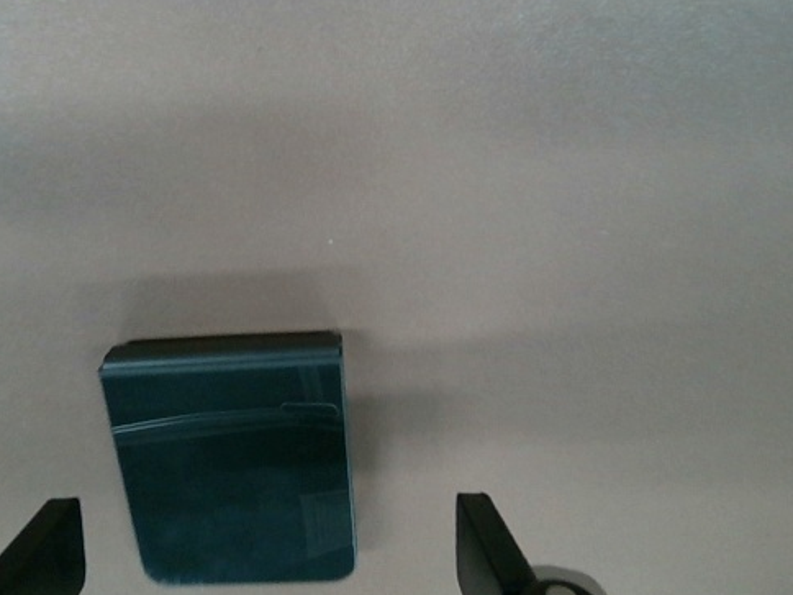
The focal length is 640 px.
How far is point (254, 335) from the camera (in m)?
0.193
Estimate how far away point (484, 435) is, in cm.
20.1
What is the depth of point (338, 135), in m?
0.173
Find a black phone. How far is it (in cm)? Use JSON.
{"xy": [231, 446], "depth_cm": 18.5}
